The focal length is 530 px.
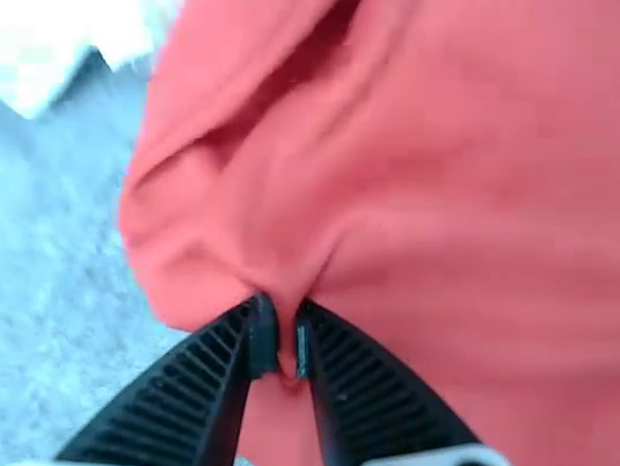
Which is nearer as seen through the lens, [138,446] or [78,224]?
[138,446]

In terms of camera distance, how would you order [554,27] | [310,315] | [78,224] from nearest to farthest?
[310,315] → [554,27] → [78,224]

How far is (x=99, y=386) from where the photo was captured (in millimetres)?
207

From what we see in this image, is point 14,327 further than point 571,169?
Yes

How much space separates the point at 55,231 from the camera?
0.614 ft

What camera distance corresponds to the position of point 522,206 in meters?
0.165

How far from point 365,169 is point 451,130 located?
0.029 meters

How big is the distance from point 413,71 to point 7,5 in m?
0.129

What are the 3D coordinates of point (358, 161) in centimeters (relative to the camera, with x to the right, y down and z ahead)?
(1.5, -2.2, 16.0)

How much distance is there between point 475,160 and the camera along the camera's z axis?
0.164m

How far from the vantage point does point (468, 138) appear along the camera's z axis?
163 mm

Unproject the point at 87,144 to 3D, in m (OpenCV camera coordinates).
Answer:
(-0.076, -0.030, 0.179)

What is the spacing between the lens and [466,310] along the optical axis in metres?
0.171

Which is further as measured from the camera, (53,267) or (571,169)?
(53,267)

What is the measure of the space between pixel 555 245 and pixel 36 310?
0.182 meters

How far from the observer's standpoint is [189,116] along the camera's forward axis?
6.13 inches

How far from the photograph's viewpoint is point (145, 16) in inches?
6.65

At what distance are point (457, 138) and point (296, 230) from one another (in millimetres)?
57

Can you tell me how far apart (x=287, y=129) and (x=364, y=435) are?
97 millimetres

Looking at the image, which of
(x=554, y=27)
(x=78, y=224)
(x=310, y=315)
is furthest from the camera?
(x=78, y=224)

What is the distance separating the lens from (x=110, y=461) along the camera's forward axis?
0.079 meters

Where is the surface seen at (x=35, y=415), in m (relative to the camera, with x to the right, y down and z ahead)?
(-0.109, 0.072, 0.209)
